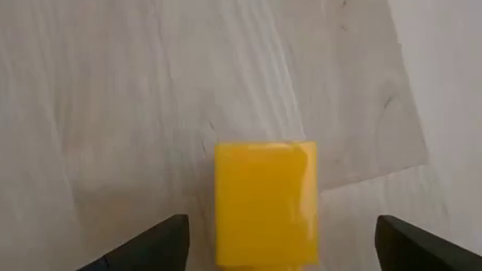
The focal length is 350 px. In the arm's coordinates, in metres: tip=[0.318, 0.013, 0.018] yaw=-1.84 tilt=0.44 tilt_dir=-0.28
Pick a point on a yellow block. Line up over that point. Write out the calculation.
Yellow block: at (265, 171)
Where the gripper would land: (282, 226)
Offset right in the picture ≈ -0.006 m
Offset up in the picture ≈ 0.017 m
Picture right, in the arm's axes = (cos(yaw), sin(yaw)) = (cos(-1.84), sin(-1.84)) = (-0.266, -0.964)
Picture up, in the arm's axes = (-sin(yaw), cos(yaw)) = (0.964, -0.266)
Move = offset right × picture right + offset up × picture up = -0.006 × (-0.266, -0.964) + 0.017 × (0.964, -0.266) = (0.018, 0.001) m
Goal = tip + move = (0.318, 0.013) + (0.018, 0.001) = (0.336, 0.014) m
Distance to move = √(0.018² + 0.001²) = 0.018 m
Lined up before moving (within 0.02 m)? 0.018 < 0.02, so yes
